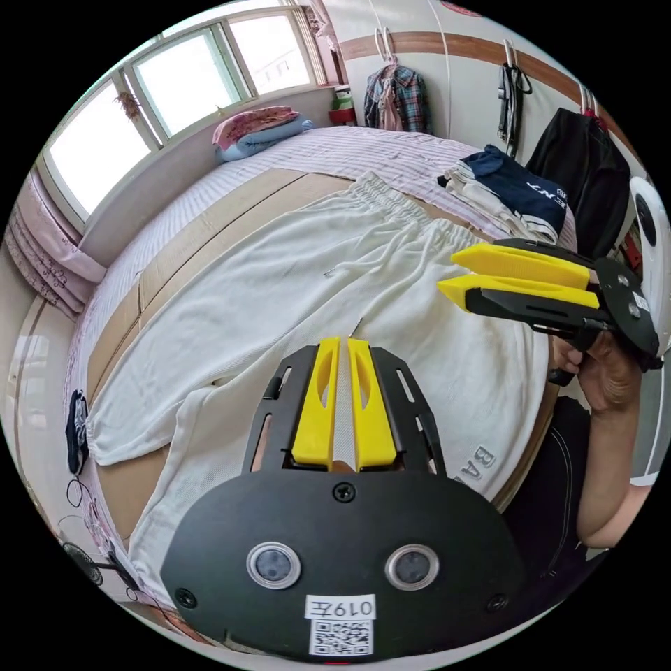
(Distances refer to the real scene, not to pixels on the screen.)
**Question:** How far does the point at (449,374) sit from the point at (492,206)? Tell me briefly.
**Answer:** Just about 17.0 in.

**Question:** I'd like the distance from the camera to the point at (212,215). Tell me briefly.
**Answer:** Close to 21.0 in.

**Question:** Distance of the point at (449,374) from the lens? Tell me briefly.
**Answer:** Looks like 7.9 in.

**Question:** Find the distance between the point at (178,236) and the camera. Tell me briefly.
**Answer:** The camera is 21.4 in from the point at (178,236).

**Question:** Could you estimate how far the point at (309,258) is from the camera? Tell me briefly.
**Answer:** I'd say 12.3 in.

